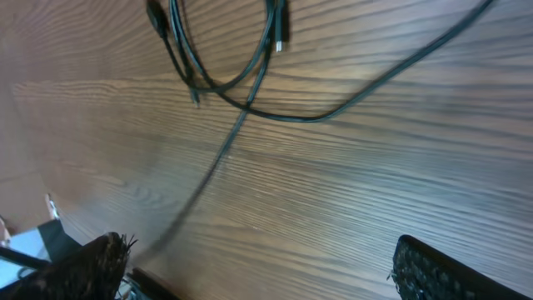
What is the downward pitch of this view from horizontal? ~50 degrees
